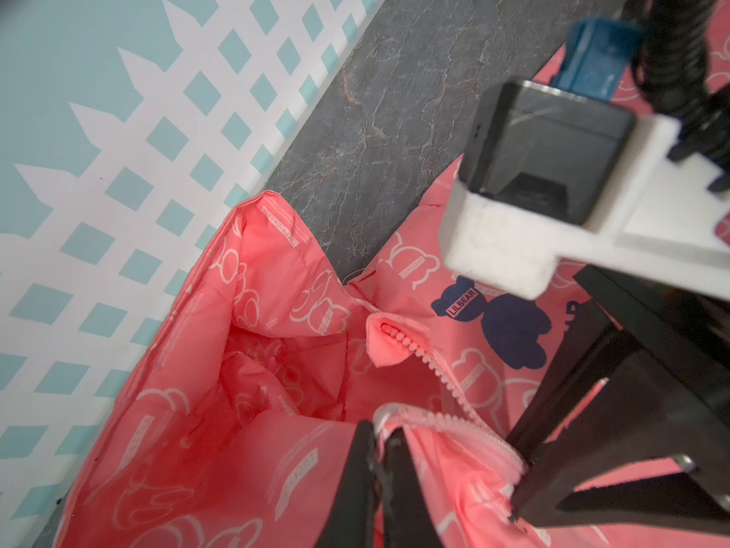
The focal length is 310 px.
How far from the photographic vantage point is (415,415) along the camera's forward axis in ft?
0.33

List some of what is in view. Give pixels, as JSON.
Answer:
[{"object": "navy bear logo", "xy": [462, 303]}]

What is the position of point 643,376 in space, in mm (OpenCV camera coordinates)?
(82, 28, 88)

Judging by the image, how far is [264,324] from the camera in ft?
0.77

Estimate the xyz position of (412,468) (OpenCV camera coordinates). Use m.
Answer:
(0.012, 0.044, 0.075)

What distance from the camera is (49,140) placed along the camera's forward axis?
0.26 meters

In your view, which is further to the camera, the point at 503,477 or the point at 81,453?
the point at 81,453

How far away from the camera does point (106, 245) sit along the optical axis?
31.1cm

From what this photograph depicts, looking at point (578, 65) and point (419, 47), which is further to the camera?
point (419, 47)

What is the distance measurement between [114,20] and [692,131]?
393 mm

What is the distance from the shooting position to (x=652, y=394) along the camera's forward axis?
0.08m

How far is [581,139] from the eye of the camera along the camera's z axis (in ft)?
0.22

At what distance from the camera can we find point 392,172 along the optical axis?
317mm

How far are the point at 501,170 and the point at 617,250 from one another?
34 millimetres

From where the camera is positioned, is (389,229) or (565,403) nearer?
(565,403)

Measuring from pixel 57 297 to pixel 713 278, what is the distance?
43.0 centimetres

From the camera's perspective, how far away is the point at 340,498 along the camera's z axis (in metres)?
0.07

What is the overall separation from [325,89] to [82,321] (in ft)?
1.21
